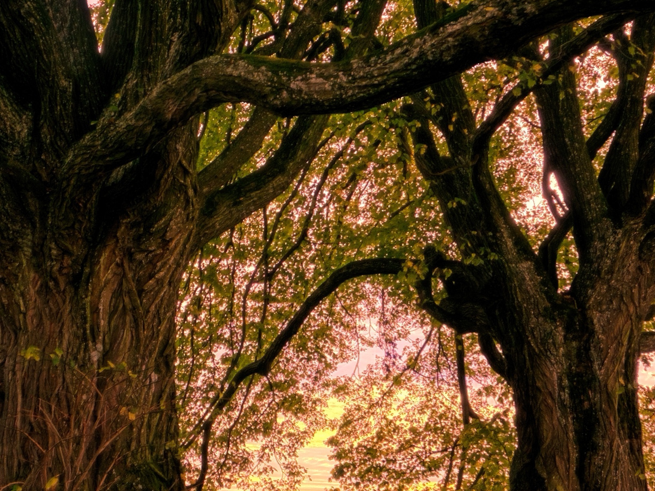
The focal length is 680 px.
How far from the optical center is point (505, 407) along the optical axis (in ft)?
38.9

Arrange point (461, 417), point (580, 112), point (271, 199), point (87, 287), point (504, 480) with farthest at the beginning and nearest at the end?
point (461, 417), point (504, 480), point (580, 112), point (271, 199), point (87, 287)

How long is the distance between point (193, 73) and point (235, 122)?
6369 millimetres

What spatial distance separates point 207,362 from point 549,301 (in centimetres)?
480

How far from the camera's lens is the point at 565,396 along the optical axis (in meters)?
7.22

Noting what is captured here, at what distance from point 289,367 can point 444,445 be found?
2.92 meters

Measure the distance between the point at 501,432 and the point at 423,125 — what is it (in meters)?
4.53

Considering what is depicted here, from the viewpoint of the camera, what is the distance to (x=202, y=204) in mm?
6046

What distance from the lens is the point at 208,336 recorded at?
888 centimetres

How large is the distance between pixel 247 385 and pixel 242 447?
3026mm

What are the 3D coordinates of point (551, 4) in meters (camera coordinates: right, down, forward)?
(1.11, -1.20, 3.42)

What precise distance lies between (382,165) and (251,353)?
3.66 meters

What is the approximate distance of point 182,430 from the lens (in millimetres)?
9078

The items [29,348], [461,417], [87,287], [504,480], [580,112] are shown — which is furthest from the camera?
[461,417]

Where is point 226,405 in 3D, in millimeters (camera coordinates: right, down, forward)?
(-1138, 1772, 7429)

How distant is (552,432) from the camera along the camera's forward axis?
7.08m

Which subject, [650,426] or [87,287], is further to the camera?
[650,426]

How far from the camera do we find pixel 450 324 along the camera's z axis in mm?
8416

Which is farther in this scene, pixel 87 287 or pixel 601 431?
pixel 601 431

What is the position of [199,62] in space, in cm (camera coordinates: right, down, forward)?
(-82, -116, 426)

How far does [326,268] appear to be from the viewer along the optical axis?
10975 millimetres

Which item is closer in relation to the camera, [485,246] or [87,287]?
[87,287]

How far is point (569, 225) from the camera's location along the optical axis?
8081 mm
